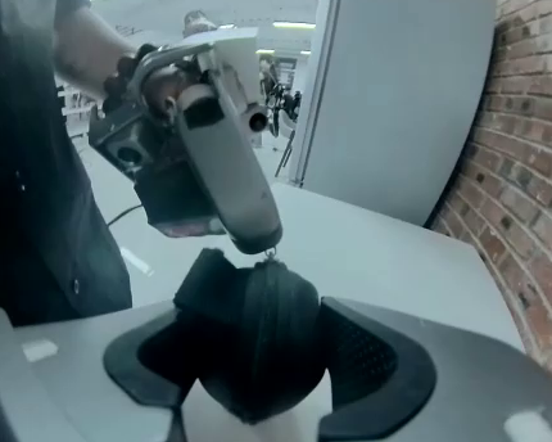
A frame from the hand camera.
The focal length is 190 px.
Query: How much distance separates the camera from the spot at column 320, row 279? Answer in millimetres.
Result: The depth is 288 millimetres.
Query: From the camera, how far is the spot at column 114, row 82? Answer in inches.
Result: The depth is 4.3 inches.
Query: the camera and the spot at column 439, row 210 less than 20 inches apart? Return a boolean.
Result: false
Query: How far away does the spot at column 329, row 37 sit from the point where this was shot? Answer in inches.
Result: The spot at column 329, row 37 sits about 16.4 inches away.
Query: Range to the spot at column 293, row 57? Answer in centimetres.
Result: The depth is 353.9 centimetres.
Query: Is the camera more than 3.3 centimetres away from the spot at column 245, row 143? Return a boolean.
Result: true
